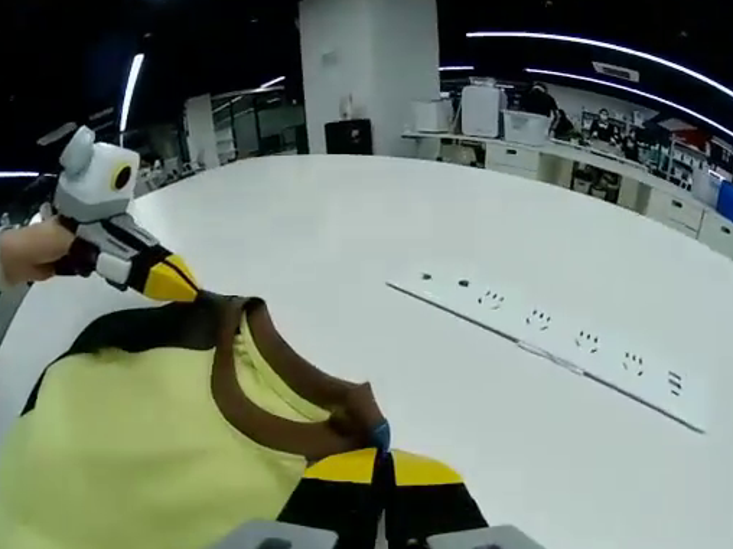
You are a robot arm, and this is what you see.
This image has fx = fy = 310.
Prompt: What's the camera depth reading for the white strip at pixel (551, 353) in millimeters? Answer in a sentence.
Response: That's 170 millimetres.

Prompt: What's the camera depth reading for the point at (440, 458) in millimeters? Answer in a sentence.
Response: That's 122 millimetres.

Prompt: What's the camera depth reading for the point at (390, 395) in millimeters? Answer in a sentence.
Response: That's 159 millimetres.

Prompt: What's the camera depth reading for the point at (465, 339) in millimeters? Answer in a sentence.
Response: That's 192 millimetres.

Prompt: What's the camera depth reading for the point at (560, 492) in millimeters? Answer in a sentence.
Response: That's 93 millimetres.

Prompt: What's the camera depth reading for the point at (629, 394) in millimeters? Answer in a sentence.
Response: That's 128 millimetres.

